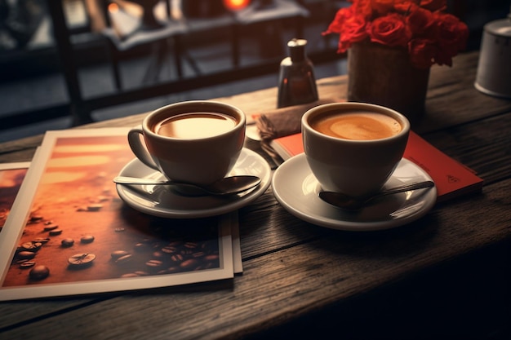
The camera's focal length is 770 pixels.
distance camera to the ceramic vase = 91 cm
the red notebook seen at <419, 155> ↔ the white coffee cup seen at <190, 140> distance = 26 cm
the ceramic vase seen at <387, 79> distance from the metal teaspoon seen at <195, 190> = 30 cm
lens-to-metal teaspoon seen at <195, 190> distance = 73 cm
